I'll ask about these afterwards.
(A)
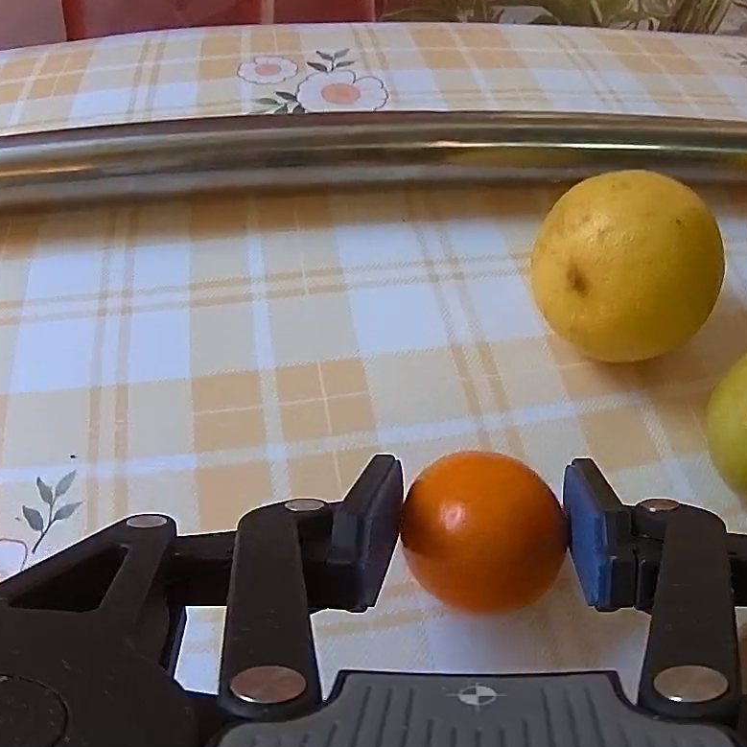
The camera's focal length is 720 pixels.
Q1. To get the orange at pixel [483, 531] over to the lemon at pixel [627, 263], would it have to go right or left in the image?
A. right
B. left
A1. A. right

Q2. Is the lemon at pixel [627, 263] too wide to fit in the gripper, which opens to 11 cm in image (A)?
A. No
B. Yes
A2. A. No

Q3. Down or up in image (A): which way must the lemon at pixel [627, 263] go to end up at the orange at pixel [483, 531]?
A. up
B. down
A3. B. down

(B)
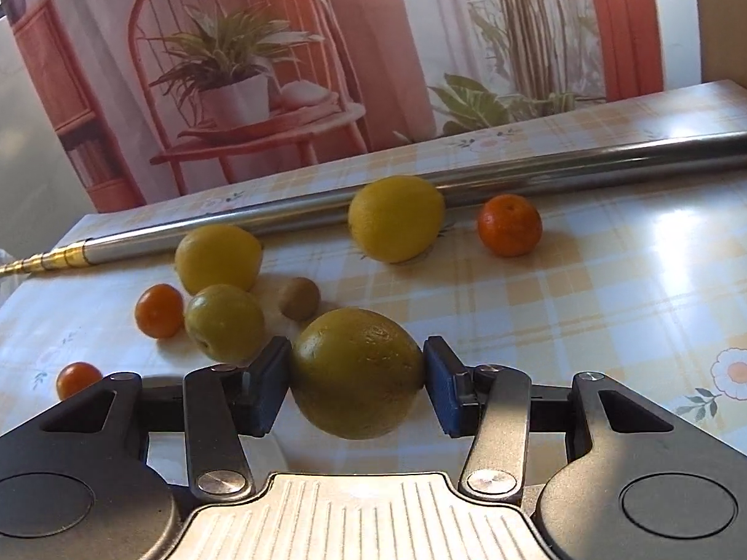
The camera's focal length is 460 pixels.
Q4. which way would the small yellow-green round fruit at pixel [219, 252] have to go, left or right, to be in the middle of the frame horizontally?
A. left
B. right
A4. B. right

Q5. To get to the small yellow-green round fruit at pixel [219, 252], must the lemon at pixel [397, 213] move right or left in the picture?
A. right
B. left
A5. B. left

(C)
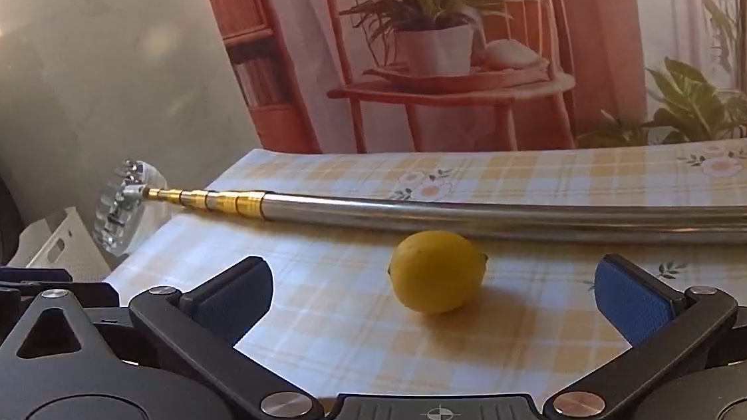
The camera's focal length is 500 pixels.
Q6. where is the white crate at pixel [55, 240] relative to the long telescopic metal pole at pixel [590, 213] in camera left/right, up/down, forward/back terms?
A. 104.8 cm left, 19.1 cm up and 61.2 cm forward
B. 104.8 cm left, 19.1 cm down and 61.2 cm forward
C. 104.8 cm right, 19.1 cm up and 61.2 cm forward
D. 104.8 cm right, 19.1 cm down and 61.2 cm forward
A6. B. 104.8 cm left, 19.1 cm down and 61.2 cm forward

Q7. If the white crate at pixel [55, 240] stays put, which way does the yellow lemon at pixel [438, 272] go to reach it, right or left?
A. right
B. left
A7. B. left

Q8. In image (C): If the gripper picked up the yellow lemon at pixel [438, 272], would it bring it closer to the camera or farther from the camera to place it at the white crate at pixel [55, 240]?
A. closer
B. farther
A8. B. farther

